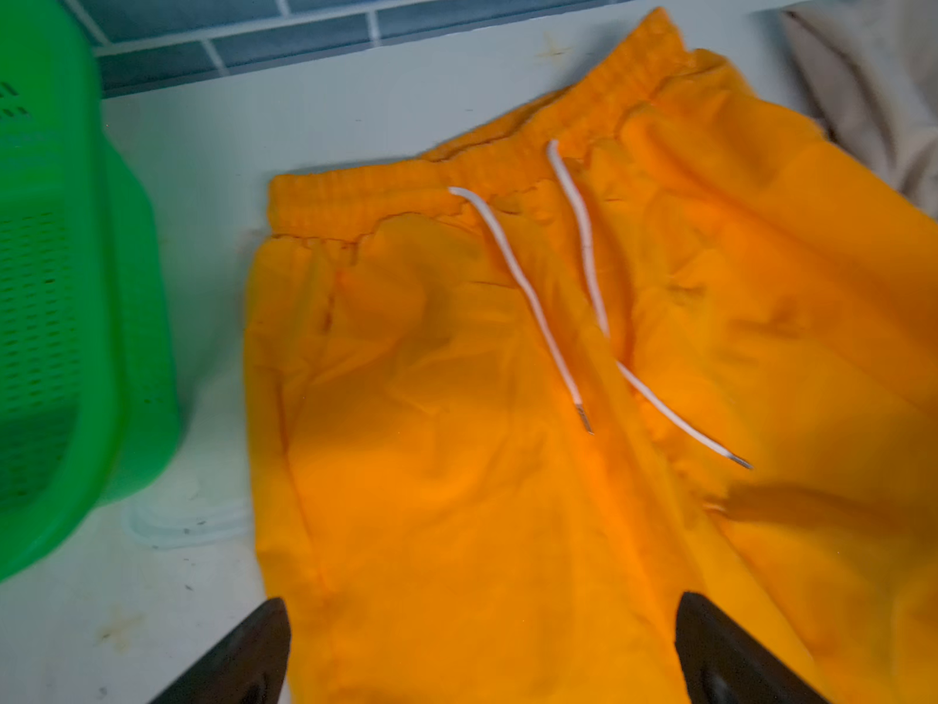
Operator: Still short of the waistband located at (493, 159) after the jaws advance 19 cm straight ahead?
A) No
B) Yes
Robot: B)
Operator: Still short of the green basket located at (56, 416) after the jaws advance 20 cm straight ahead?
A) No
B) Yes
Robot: A)
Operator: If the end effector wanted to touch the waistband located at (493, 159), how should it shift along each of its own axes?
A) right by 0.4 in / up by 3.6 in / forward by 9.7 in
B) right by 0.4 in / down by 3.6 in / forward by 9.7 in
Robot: A)
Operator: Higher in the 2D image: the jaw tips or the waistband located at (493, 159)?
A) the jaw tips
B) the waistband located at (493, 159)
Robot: B)
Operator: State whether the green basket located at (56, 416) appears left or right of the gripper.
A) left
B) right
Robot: A)
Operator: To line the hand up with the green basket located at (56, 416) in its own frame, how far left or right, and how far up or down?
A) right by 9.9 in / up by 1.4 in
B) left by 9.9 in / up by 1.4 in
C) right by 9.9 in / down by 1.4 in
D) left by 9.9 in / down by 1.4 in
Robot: D)
